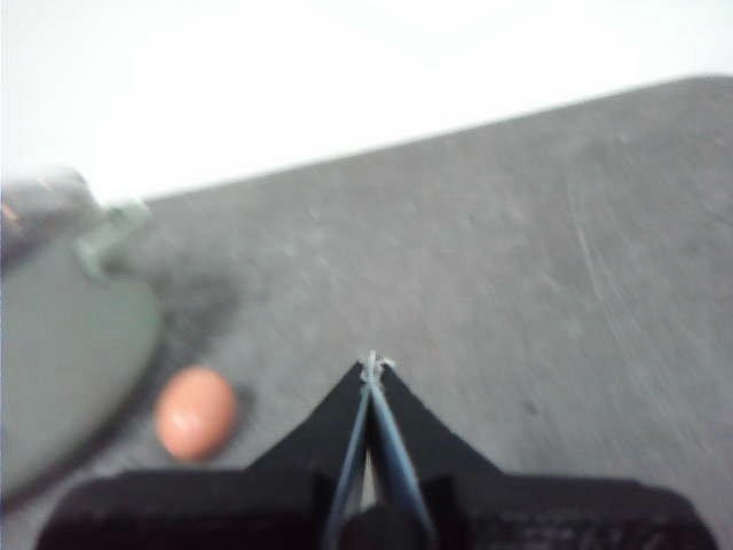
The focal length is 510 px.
Q1. what depth is the egg @ x=196, y=414 at
[A] 17 cm
[B] 31 cm
A1. [B]

Q2. Farther one, point x=48, y=100 or point x=505, y=425?
[A] point x=48, y=100
[B] point x=505, y=425
A2. [A]

Q3. Now determine: the pot @ x=63, y=356 or point x=146, y=146, which is farther from the camera?
[A] point x=146, y=146
[B] the pot @ x=63, y=356
A3. [A]

Q4. Need depth of point x=71, y=293 from the camera.
[A] 15 cm
[B] 31 cm
A4. [B]

Q5. the depth at point x=233, y=417?
[A] 33 cm
[B] 21 cm
A5. [A]

Q6. Depth of point x=307, y=282 from the viewer?
[A] 84 cm
[B] 270 cm
[C] 150 cm
[D] 47 cm
A6. [D]

Q7. Is point x=251, y=206 less than 36 cm from the camera?
[A] Yes
[B] No
A7. [B]

